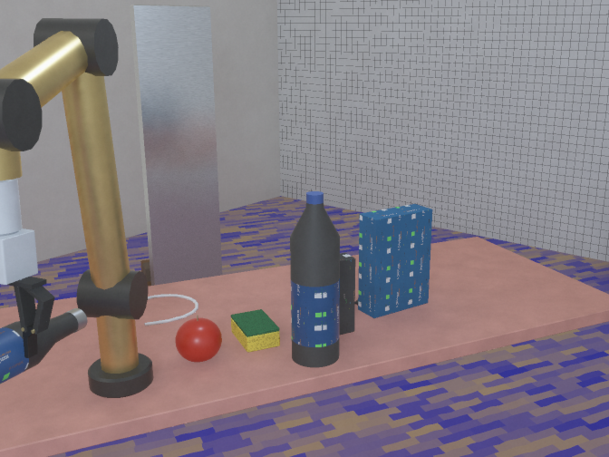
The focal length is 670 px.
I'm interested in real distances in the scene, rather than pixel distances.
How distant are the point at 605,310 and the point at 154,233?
5.437 feet

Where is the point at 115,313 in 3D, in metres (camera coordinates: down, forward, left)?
(0.135, 1.091, 0.300)

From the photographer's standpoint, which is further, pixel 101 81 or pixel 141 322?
pixel 141 322

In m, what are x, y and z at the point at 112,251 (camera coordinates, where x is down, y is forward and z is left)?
(0.036, 1.067, 0.298)

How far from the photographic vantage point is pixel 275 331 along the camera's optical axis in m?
1.280

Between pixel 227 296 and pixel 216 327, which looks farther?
pixel 227 296

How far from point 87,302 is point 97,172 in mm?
216

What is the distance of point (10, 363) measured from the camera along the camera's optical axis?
801 mm

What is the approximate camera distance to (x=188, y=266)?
8.643 ft

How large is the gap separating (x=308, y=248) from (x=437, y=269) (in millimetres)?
641

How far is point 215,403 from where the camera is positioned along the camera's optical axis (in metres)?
1.110

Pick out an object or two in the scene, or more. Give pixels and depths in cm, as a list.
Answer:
- box (394, 259): 140.0 cm
- bottle (314, 286): 116.5 cm
- sponge (255, 330): 127.4 cm

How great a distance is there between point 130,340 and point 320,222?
1.215 feet

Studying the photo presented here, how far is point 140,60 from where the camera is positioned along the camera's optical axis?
2.369 m

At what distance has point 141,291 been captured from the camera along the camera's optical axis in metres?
1.128

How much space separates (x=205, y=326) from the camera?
1.214 metres

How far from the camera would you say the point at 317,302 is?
1173 mm

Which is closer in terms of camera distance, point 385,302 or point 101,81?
point 101,81
